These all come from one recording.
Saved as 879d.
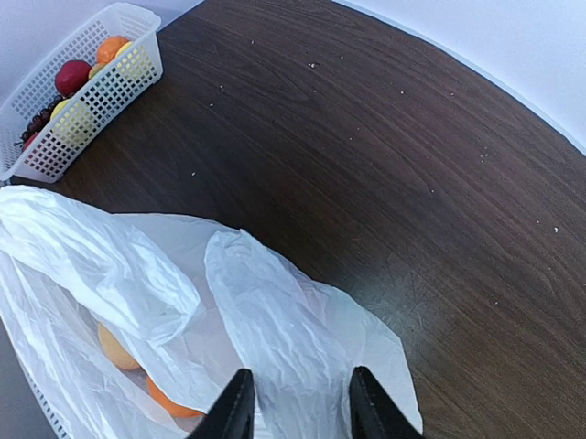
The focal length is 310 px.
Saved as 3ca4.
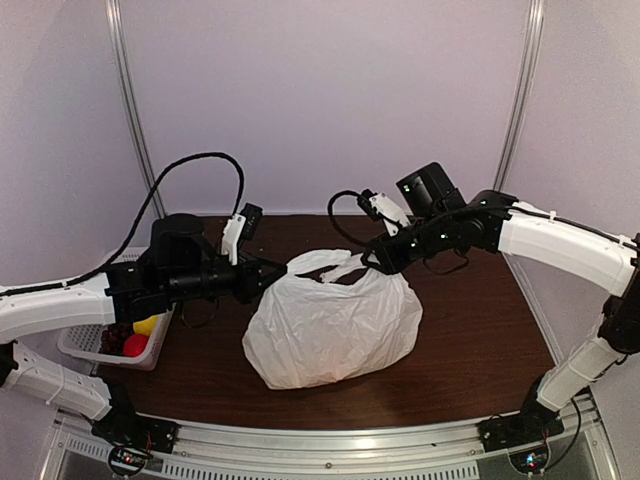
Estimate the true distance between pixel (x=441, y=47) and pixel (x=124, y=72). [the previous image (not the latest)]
50.7 centimetres
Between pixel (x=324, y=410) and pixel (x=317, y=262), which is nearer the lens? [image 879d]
Pixel (x=324, y=410)
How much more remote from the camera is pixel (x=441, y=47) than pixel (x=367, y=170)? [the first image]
6.9 centimetres
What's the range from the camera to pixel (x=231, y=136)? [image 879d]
39.6 centimetres
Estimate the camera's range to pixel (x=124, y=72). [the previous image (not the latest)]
38.0 centimetres
